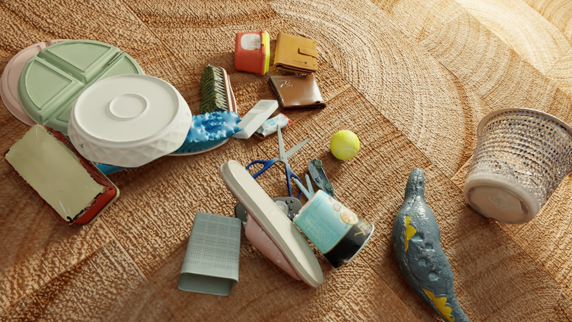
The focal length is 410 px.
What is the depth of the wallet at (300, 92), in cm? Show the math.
Edges: (270, 76), (325, 106)
Actual span ≈ 14.7 cm
Apparent span = √((325 - 270)² + (106 - 76)²) = 63 px
Distance = focal length · actual span / apparent span = 410 · 14.7 / 63 = 95.7 cm
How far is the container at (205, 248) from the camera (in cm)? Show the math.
Edges: (218, 214), (204, 293)
Actual span ≈ 13.4 cm
Apparent span = √((218 - 204)² + (293 - 214)²) = 80 px
Distance = focal length · actual span / apparent span = 410 · 13.4 / 80 = 68.7 cm
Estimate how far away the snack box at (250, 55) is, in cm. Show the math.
Edges: (262, 30), (262, 75)
Actual span ≈ 10.6 cm
Apparent span = 75 - 30 = 45 px
Distance = focal length · actual span / apparent span = 410 · 10.6 / 45 = 96.6 cm
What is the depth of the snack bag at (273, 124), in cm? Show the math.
Edges: (256, 133), (288, 117)
Actual span ≈ 7.8 cm
Apparent span = √((288 - 256)² + (133 - 117)²) = 36 px
Distance = focal length · actual span / apparent span = 410 · 7.8 / 36 = 88.8 cm
